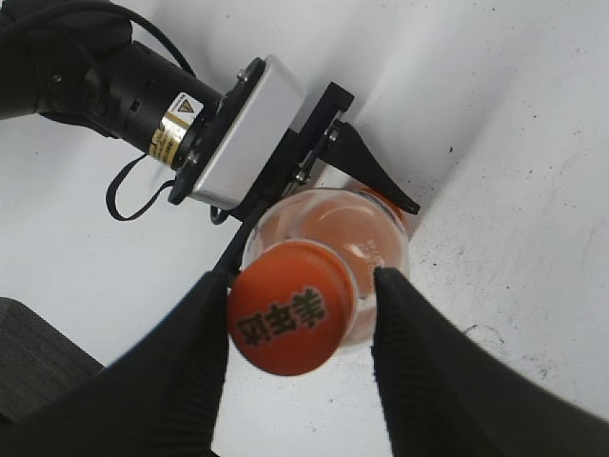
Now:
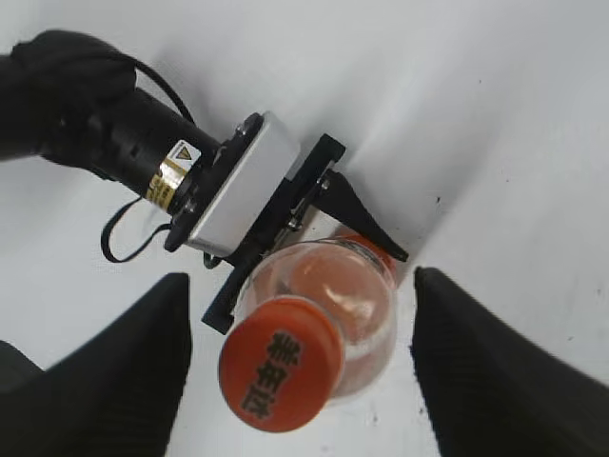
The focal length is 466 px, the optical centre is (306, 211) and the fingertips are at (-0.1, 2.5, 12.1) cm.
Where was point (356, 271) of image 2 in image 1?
[368, 219]
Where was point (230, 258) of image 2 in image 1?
[236, 211]
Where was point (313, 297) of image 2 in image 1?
[324, 242]
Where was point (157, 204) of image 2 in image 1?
[161, 159]
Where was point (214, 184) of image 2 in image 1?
[217, 134]
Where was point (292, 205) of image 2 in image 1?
[299, 158]
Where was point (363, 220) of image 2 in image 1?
[374, 172]
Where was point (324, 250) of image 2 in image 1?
[333, 197]
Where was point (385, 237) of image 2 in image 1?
[396, 190]
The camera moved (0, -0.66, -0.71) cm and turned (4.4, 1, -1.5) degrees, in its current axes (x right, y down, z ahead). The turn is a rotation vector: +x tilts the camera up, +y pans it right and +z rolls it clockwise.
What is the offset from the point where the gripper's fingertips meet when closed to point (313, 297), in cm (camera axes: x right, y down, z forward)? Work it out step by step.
Same point in image 1: (324, 242)
Lens distortion: small
Corrected for the turn = (324, 242) rotated by (-4.4, -1, 1.5) degrees = (315, 279)
Shift in y = 279 - 297 = -18 px
Pixels from centre = 279 - 211 = 68 px
Depth = (focal length · move down - pixels from centre · move ahead) / shift = (466 · (-0.66) - 68 · (-0.71)) / (-18) = (-307.56 - (-48.28)) / (-18) = -259.28 / (-18) = 14.4 cm
Right of the camera = (x - centre x) · depth / focal length = (313 - 306) · 14.4 / 466 = 0.2 cm
Down from the camera = (y - centre y) · depth / focal length = (297 - 211) · 14.4 / 466 = 2.7 cm
From the fingertips = (right, down, depth) - fingertips = (0.2, 2.7, 14.4) - (-0.1, 2.5, 12.1) = (0.3, 0.2, 2.3) cm
Between the fingers? no
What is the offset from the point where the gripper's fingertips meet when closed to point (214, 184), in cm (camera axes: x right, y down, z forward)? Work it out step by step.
Same point in image 1: (217, 134)
Lens distortion: small
Corrected for the turn = (217, 134) rotated by (-4.4, -1, 1.5) degrees = (211, 168)
Shift in y = 168 - 184 = -16 px
Pixels from centre = 168 - 211 = -43 px
Depth = (focal length · move down - pixels from centre · move ahead) / shift = (466 · (-0.66) - (-43) · (-0.71)) / (-16) = (-307.56 - 30.53) / (-16) = -338.09 / (-16) = 21.1 cm
Right of the camera = (x - centre x) · depth / focal length = (214 - 306) · 21.1 / 466 = -4.2 cm
Down from the camera = (y - centre y) · depth / focal length = (184 - 211) · 21.1 / 466 = -1.2 cm
From the fingertips = (right, down, depth) - fingertips = (-4.2, -1.2, 21.1) - (-0.1, 2.5, 12.1) = (-4.1, -3.7, 9.0) cm
Between the fingers? no
